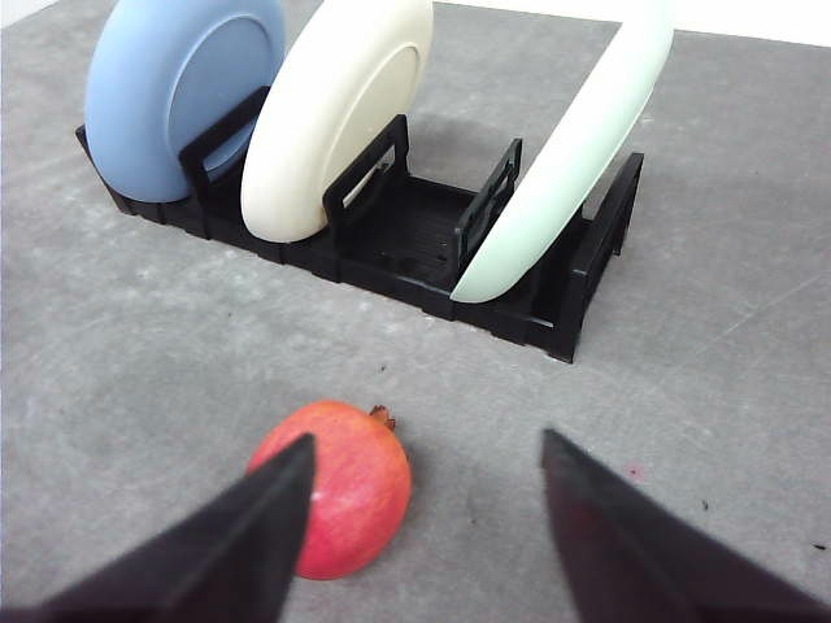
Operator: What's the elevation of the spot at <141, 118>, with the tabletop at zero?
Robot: 11.2 cm.
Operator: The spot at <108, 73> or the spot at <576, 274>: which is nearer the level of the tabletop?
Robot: The spot at <576, 274>.
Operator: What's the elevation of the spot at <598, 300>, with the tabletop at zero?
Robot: 0.0 cm.
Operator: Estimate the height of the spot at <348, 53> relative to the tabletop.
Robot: 16.2 cm.
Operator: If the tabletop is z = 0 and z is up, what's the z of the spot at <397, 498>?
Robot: 4.4 cm.
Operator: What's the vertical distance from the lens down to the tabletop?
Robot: 30.3 cm.
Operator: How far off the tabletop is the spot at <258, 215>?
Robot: 8.6 cm.
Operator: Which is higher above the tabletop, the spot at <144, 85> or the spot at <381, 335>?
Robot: The spot at <144, 85>.
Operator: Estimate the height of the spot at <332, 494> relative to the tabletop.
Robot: 6.5 cm.
